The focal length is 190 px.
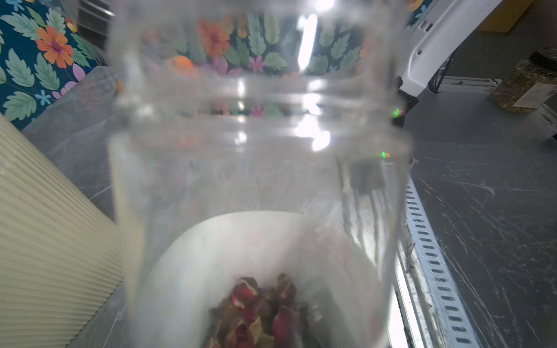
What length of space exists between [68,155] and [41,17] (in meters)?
0.38

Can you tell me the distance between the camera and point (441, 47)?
24.2cm

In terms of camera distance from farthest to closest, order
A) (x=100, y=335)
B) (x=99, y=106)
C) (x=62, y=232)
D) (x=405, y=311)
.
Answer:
(x=99, y=106), (x=405, y=311), (x=100, y=335), (x=62, y=232)

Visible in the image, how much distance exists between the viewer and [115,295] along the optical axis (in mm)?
263

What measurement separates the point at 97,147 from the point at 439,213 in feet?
2.30

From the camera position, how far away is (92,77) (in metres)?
0.59

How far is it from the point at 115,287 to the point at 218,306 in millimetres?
198

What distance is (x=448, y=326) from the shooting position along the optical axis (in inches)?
10.12

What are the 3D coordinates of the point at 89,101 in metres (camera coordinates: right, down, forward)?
(-0.482, -0.188, 0.521)

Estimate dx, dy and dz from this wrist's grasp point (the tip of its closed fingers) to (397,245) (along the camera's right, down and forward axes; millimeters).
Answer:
(205, 55, 214)

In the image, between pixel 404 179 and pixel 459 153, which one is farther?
pixel 459 153

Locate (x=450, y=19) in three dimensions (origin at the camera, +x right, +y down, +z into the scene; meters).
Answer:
(0.209, -0.168, 0.224)

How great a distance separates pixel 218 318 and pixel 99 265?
19.7cm

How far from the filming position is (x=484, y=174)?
412 millimetres

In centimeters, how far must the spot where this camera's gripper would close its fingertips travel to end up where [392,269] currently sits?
27.8

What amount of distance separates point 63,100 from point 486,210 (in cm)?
100.0

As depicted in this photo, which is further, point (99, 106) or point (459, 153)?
point (99, 106)

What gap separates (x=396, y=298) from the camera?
10.80 inches

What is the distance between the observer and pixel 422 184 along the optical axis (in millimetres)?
391

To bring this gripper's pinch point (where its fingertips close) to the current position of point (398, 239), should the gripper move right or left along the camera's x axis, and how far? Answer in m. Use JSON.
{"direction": "right", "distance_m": 0.212}

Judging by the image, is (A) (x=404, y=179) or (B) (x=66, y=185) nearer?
(B) (x=66, y=185)

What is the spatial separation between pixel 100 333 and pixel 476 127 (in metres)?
0.85

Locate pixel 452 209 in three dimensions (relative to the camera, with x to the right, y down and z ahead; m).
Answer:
(0.340, 0.059, 0.360)

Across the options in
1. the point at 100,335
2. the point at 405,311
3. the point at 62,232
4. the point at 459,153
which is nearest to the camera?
the point at 62,232

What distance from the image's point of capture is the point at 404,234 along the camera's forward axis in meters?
0.33

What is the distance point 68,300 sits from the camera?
21.9 cm

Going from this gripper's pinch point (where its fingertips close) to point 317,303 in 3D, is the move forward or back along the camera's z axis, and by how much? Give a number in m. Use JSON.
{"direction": "back", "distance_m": 0.022}
